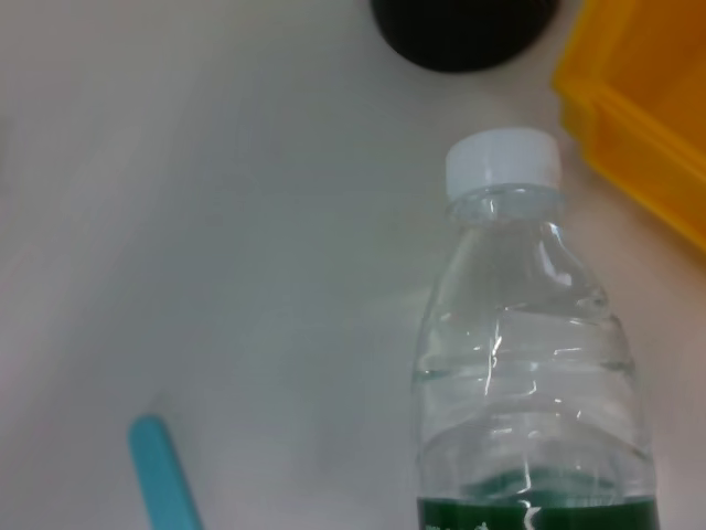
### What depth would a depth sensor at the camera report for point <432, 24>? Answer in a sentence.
From the lens, point <432, 24> is about 25.6 cm away.

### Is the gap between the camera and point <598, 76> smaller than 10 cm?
No

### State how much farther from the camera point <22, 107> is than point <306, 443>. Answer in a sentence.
Compared with point <306, 443>, point <22, 107> is farther from the lens by 6.3 cm.

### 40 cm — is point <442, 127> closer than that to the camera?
Yes

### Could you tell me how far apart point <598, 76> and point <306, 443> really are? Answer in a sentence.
The Euclidean distance from point <598, 76> to point <306, 443> measures 15.8 cm.

